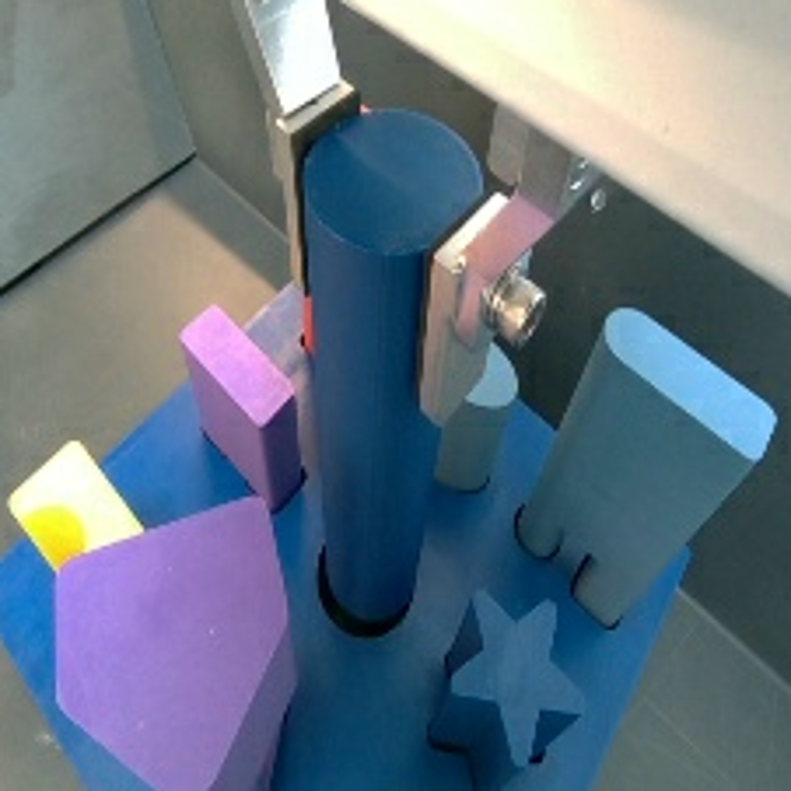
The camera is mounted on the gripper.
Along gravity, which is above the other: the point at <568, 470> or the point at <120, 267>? point at <568, 470>
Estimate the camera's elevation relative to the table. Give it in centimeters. 27.6
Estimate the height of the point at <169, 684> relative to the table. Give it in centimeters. 14.9
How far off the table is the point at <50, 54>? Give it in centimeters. 6.4
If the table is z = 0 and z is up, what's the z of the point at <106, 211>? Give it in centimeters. 0.0
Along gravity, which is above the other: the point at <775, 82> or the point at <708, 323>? point at <775, 82>
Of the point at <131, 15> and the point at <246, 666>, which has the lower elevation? point at <131, 15>
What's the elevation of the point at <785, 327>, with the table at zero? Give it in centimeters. 11.3
